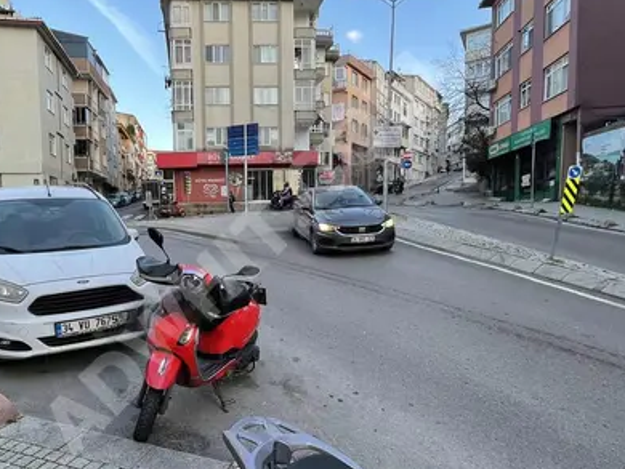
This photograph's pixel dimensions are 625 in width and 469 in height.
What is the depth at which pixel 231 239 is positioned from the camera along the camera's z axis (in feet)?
54.1

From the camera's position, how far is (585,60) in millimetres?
26418

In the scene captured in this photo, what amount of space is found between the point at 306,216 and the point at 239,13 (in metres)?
31.5

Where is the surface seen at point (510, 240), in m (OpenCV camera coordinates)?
(5.02, 0.18, 14.45)

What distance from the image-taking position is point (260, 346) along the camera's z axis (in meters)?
5.92

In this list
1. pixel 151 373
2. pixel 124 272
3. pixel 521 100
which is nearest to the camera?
pixel 151 373

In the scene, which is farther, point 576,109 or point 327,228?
point 576,109

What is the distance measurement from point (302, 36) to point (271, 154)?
10.8 meters

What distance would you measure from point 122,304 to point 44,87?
39.8 metres

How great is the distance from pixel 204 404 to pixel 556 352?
12.2 ft

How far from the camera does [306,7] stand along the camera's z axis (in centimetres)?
4362

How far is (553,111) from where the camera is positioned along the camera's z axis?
1150 inches

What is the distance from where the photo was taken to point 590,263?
11.1 meters

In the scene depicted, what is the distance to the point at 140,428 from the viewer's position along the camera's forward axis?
11.7 ft

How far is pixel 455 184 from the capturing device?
55541 millimetres

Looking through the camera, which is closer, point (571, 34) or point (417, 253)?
point (417, 253)

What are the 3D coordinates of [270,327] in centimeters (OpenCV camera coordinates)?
(-56, 118, 669)

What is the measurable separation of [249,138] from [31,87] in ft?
65.0

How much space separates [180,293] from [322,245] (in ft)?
26.1

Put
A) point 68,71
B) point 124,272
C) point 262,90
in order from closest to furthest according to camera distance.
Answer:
point 124,272 → point 262,90 → point 68,71

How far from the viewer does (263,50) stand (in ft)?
133

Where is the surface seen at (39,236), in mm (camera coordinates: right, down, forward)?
(-3071, 13, 5637)
